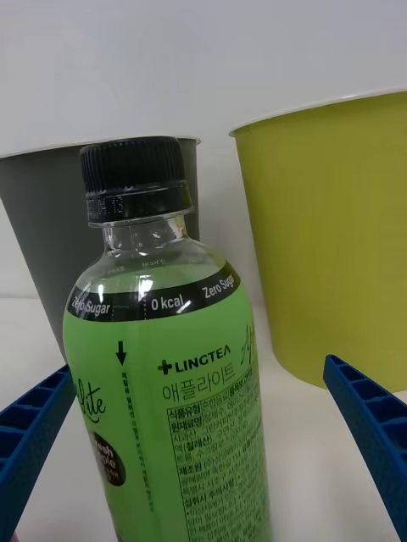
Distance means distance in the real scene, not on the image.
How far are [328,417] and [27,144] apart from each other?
54.0 cm

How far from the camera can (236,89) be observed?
0.407m

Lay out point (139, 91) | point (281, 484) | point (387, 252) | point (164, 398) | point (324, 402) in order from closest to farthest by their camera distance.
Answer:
point (164, 398) < point (281, 484) < point (387, 252) < point (324, 402) < point (139, 91)

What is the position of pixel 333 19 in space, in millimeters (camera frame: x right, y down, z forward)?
(140, -269, 351)

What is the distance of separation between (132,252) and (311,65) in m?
0.386

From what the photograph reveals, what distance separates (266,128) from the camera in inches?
9.33

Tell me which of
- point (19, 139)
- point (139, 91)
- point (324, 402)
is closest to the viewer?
point (324, 402)

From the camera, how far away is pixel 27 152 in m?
0.224

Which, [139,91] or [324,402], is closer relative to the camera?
[324,402]

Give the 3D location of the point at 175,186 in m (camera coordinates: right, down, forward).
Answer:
(-0.008, -0.025, 0.096)

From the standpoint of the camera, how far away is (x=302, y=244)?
10.05 inches

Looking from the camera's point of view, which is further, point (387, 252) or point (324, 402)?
point (324, 402)

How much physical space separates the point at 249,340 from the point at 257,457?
1.76 inches

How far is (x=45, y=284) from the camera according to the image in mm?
290

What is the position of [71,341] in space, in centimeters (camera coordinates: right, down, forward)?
(-3.7, 2.0, 9.5)

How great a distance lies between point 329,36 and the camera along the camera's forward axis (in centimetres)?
35.8

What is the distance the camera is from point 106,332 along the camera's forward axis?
87 mm

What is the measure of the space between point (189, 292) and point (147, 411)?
3.4 cm

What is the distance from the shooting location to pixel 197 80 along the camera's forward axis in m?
0.417

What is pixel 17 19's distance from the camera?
43.5 centimetres

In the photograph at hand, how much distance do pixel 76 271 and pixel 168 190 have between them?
200mm

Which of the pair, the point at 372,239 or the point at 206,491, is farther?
the point at 372,239

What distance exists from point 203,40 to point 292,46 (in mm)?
107
